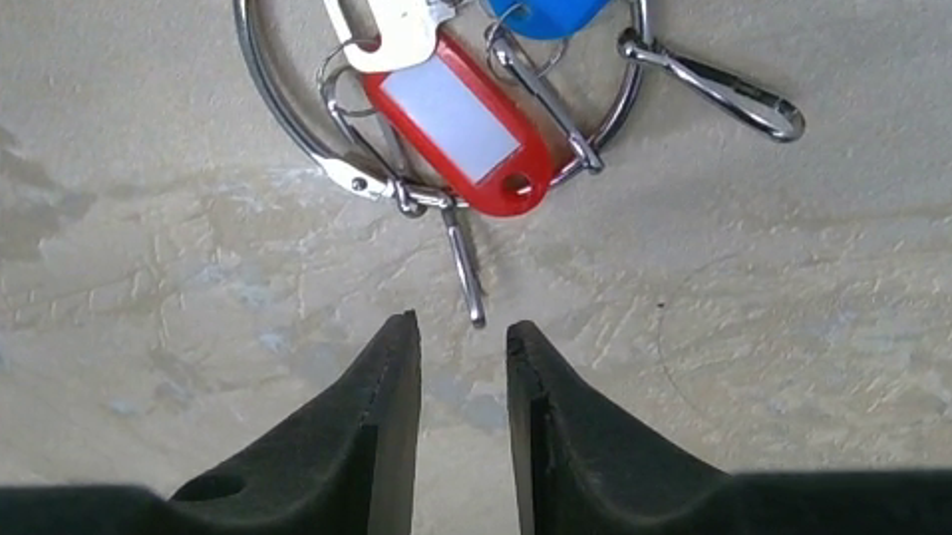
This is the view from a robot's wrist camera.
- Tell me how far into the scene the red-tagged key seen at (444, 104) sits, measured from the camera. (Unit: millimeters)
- 163mm
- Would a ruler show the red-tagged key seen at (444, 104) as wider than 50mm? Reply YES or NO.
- NO
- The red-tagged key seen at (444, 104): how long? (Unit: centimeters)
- 3.9cm
